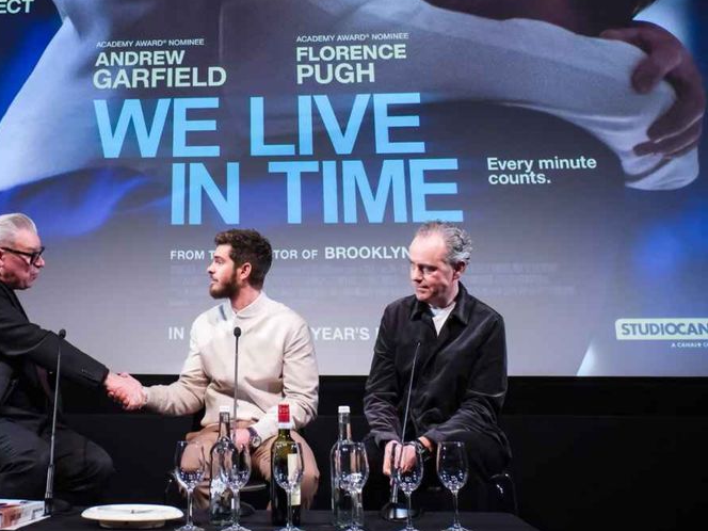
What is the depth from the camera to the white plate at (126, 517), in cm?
175.8
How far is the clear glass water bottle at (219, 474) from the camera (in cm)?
182.5
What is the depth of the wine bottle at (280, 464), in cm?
181.8
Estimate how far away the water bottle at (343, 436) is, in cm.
177.8
